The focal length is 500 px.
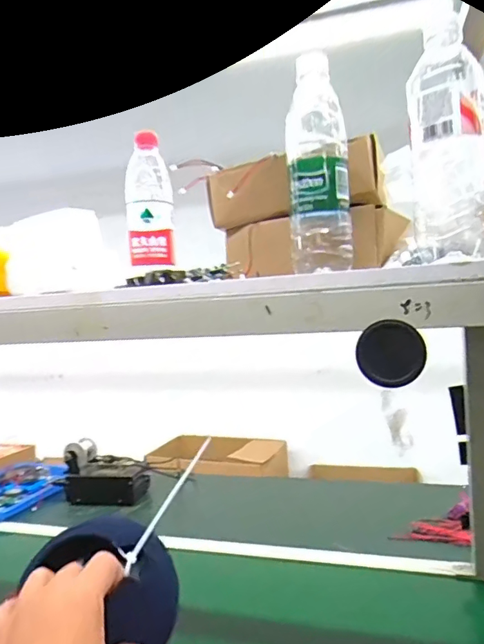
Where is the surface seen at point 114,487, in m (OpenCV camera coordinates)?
(-0.317, 0.411, 1.243)

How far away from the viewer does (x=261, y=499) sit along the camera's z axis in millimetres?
1367

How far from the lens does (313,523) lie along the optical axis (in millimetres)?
1317

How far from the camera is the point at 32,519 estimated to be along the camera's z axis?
120.6 cm

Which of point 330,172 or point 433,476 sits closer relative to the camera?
point 330,172

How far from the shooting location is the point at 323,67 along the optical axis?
53.3cm

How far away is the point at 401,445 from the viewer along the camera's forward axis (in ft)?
8.765

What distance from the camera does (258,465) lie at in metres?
2.338

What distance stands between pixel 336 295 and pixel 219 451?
211.6 cm

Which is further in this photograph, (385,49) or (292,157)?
(385,49)

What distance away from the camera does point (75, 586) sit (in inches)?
13.26

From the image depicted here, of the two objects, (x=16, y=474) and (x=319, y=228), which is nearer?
(x=319, y=228)

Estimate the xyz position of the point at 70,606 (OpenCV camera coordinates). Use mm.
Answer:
(-111, 184, 323)

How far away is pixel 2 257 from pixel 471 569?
87.6 cm

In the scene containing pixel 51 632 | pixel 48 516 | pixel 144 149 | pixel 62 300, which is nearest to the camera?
pixel 51 632

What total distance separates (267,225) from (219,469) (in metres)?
1.863

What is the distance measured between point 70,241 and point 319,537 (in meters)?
1.033

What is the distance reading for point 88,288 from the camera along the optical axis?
65.5 centimetres

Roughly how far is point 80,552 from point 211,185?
437 mm

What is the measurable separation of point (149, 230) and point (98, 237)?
74 mm

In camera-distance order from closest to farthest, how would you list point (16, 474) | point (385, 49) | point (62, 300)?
point (62, 300)
point (385, 49)
point (16, 474)

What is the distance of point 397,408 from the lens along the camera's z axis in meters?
2.624

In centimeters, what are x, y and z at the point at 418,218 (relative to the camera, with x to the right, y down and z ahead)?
(17.7, -10.4, 50.1)
